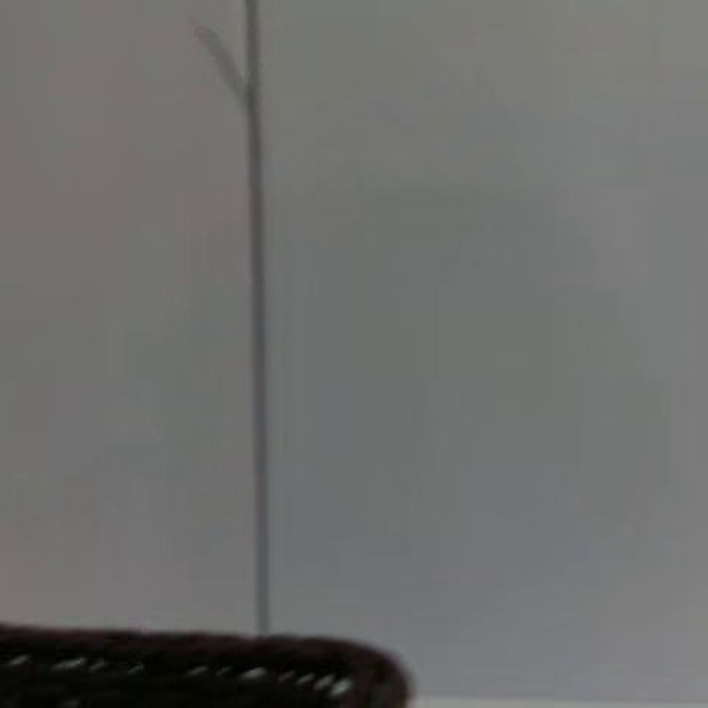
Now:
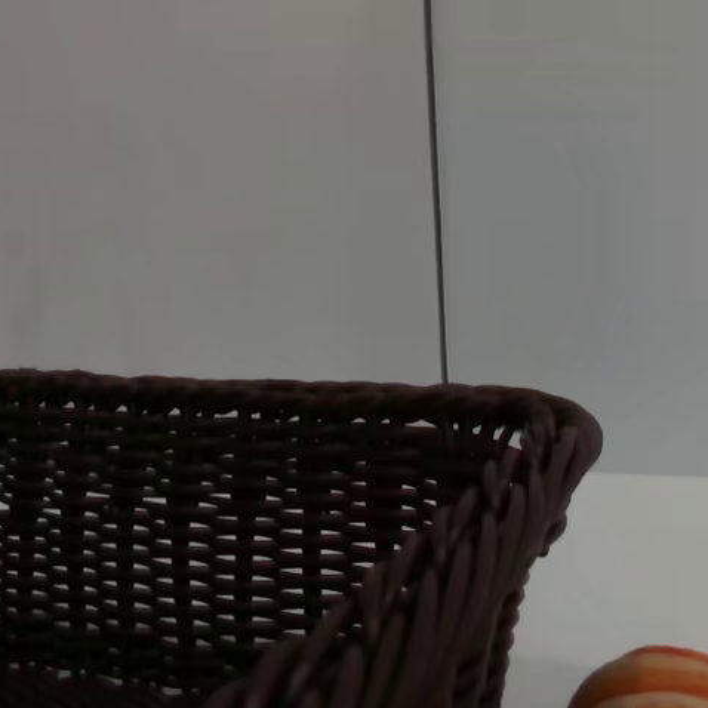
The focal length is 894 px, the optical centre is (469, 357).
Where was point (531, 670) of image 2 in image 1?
out of view
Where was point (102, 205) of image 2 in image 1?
out of view
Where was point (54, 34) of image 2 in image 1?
out of view
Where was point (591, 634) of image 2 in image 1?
out of view
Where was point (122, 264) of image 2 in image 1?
out of view
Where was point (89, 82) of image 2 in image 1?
out of view
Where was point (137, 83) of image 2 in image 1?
out of view
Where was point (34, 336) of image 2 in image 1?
out of view
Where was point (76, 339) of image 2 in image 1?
out of view
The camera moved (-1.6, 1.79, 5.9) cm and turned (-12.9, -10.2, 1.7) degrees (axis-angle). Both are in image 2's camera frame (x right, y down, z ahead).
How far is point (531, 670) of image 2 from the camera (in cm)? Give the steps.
In image 1: out of view, so can't triangulate
Depth ≈ 51.1 cm
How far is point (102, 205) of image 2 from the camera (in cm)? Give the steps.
In image 1: out of view, so can't triangulate
Depth ≈ 81.8 cm
